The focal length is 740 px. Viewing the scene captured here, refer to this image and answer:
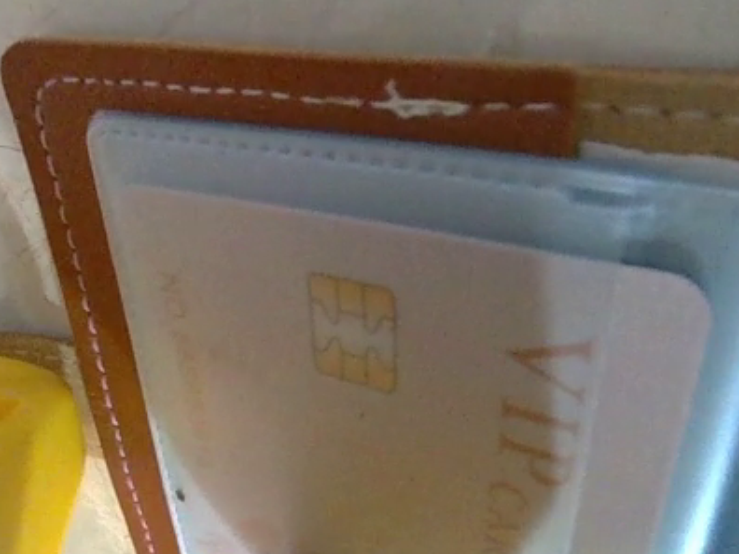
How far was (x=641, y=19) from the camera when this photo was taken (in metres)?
0.05

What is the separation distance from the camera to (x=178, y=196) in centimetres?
7.1

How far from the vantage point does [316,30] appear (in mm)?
64

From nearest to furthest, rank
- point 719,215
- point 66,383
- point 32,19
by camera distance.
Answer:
point 719,215 → point 32,19 → point 66,383

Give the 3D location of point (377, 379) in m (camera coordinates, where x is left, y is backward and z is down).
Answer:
(-0.001, -0.068, 0.010)

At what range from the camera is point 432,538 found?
75 mm

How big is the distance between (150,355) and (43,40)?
36 mm

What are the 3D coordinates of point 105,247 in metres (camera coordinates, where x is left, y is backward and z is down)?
(0.029, -0.080, -0.003)

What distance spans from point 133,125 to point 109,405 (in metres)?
0.04

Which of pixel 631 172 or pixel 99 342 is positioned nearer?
pixel 631 172

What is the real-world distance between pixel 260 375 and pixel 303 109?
2.8 centimetres

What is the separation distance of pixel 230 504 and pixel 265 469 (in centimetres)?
1.1

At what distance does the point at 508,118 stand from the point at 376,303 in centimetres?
1.9

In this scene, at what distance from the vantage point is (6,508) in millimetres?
73

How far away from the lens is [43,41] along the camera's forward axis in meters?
0.07

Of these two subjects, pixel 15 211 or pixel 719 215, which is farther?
pixel 15 211

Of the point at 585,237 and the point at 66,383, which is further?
the point at 66,383

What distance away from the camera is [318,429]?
7.5 cm

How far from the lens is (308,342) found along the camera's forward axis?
0.231 feet

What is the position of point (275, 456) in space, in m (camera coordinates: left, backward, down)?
(0.011, -0.080, 0.020)

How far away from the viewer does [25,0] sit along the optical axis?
75mm

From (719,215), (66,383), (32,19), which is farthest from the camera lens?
(66,383)
